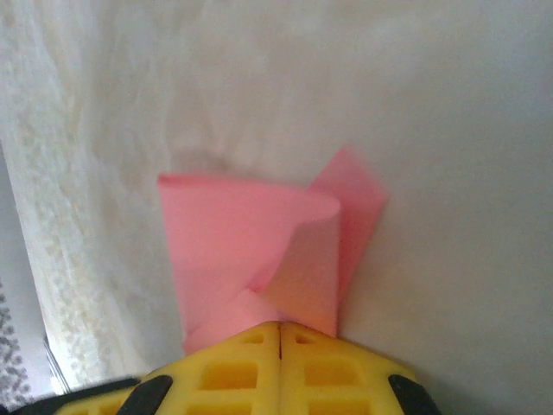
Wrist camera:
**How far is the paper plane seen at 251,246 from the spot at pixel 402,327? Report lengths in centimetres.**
Approximately 4.2 cm.

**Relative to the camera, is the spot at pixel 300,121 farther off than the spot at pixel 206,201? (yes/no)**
no

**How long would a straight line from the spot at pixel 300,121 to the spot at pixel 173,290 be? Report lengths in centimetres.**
About 10.0 cm.

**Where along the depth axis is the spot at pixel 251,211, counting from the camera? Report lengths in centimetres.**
That's 8.8 cm.

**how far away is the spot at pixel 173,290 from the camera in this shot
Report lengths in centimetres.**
I'd estimate 14.4 cm.

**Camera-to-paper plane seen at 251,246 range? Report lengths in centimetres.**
Roughly 9.1 cm from the viewpoint.

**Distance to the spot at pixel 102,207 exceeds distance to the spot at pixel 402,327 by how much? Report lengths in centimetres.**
That's about 12.2 cm.

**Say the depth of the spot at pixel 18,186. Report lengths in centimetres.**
Depth: 40.5 cm.

